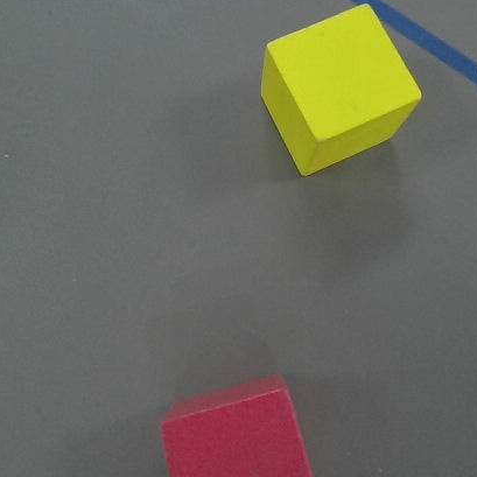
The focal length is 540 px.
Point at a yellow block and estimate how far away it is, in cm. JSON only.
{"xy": [339, 89], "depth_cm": 22.5}
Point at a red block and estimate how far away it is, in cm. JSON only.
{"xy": [235, 430], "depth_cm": 20.1}
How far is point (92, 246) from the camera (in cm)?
26.2
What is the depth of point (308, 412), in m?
0.246
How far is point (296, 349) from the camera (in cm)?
25.1
